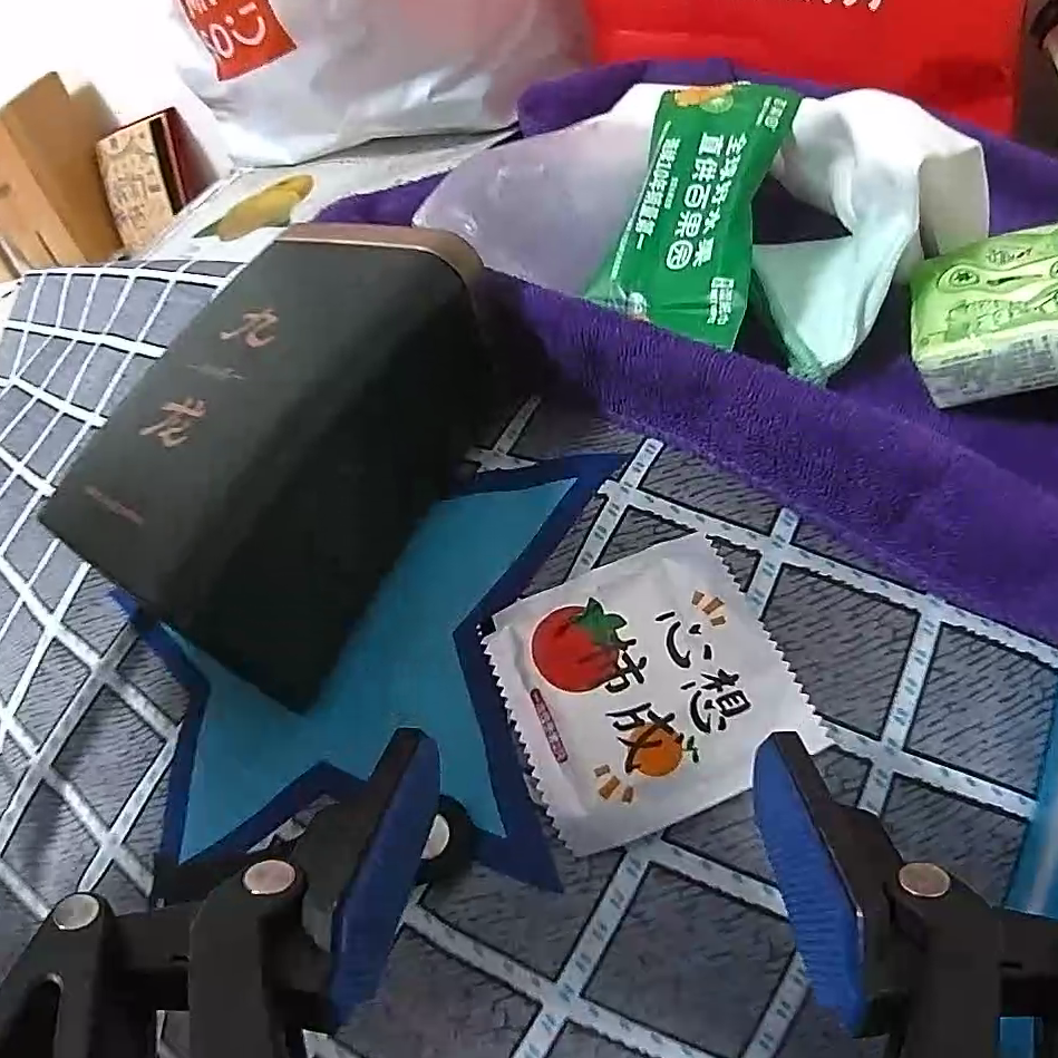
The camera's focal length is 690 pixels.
Query: Keeping the light green tissue pack visible while masking the green packet at pixel [695, 202], from which side of the image should a card slide in: left or right?
Result: Left
Query: Should a person facing the camera turn right to look at the light green tissue pack?
Result: No
Query: If someone accidentally deleted half the image and the part of the white cloth at pixel [873, 180] survived, which half went, right or left?
Result: Left
